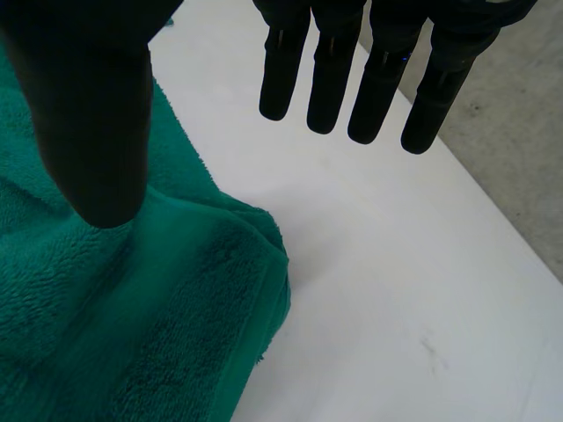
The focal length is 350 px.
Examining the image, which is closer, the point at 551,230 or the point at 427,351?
the point at 427,351

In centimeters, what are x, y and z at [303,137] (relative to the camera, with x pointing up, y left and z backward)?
(8.3, -3.0, -40.7)

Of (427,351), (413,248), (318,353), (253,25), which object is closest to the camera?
(318,353)

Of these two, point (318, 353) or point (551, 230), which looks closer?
point (318, 353)

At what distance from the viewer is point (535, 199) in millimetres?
566

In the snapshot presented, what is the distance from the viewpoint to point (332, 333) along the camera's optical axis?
0.928 feet

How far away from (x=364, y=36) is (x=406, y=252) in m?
0.491

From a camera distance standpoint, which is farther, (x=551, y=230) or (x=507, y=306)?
(x=551, y=230)

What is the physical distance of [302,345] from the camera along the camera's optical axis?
26.4 centimetres

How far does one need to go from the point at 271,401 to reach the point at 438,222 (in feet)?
1.106

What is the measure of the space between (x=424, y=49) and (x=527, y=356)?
0.509 metres

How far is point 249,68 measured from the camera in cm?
42.9

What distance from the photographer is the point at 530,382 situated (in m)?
0.378

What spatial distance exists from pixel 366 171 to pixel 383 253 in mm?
116

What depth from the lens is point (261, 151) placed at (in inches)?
14.04

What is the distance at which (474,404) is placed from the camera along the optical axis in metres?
0.319

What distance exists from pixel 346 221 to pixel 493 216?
1.153ft

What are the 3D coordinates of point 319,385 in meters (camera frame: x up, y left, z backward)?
(-0.131, -0.030, -0.254)

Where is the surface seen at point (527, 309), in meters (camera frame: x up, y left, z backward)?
(-0.137, -0.336, -0.463)

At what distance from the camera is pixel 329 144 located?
42.6 centimetres

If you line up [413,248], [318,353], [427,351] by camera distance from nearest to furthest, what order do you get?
[318,353]
[427,351]
[413,248]

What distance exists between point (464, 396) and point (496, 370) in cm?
7.1

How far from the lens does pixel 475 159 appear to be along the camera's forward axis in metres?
0.611
